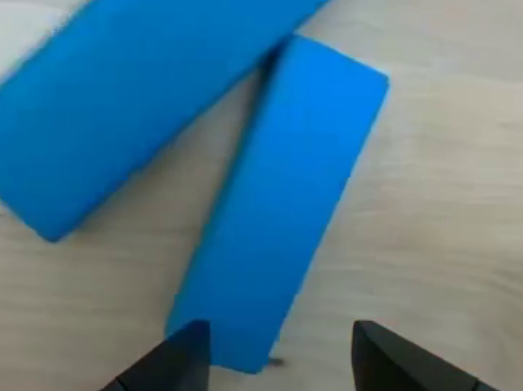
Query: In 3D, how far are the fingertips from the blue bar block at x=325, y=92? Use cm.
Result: The fingertips are 5.5 cm from the blue bar block at x=325, y=92.
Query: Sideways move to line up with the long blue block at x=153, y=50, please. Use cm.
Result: About 2.7 cm left.
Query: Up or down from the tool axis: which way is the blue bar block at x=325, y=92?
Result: In the gripper's frame, pointing straight at the blue bar block at x=325, y=92 requires the gripper to move up.
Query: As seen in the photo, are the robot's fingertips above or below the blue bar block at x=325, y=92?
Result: The robot's fingertips appear below the blue bar block at x=325, y=92 in the photo.
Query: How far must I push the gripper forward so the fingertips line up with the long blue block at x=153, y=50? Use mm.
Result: 5 mm.
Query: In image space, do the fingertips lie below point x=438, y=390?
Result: No.
